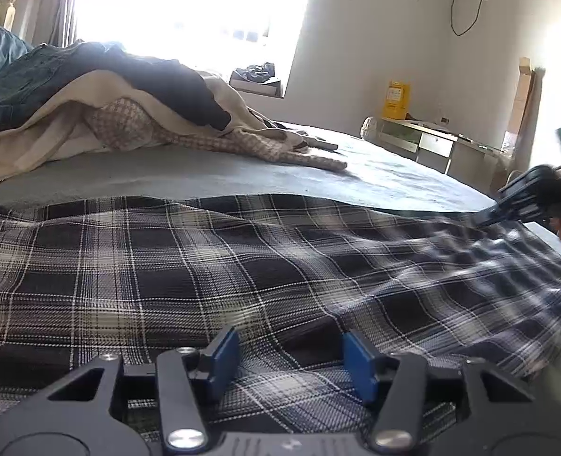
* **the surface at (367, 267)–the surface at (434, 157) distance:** 1952 mm
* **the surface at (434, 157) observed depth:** 1934 mm
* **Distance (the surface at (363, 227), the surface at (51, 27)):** 2259 mm
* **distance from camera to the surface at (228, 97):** 680 mm
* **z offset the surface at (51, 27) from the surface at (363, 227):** 1213 mm
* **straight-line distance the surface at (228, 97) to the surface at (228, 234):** 515 mm
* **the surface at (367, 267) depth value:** 238 mm
